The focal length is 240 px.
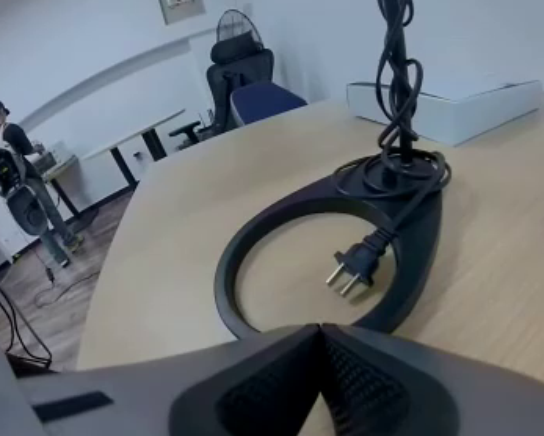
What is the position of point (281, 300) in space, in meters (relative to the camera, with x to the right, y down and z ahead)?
(0.005, 0.052, 0.148)

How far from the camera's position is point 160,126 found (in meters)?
2.58

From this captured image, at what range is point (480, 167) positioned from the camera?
7.35 inches

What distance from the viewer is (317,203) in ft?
0.65

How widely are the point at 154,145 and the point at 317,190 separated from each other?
197.8 centimetres

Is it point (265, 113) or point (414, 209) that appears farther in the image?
point (265, 113)

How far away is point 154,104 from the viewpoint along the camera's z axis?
2455 mm

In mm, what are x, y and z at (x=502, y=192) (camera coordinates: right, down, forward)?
(203, -23, 150)

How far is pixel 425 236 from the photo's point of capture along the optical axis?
0.424 ft

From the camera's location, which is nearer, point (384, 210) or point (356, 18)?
point (384, 210)

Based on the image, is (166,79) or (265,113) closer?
(265,113)

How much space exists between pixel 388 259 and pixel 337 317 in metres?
0.05

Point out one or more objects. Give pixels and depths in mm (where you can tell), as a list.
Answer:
- plug [358,267]: 130 mm
- coiled cord [391,3]

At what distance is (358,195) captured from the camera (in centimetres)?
17.3

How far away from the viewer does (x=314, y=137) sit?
15.21 inches

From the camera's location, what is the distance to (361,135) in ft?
1.11

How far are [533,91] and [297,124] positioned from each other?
480 mm

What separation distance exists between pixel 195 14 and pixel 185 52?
0.42 meters
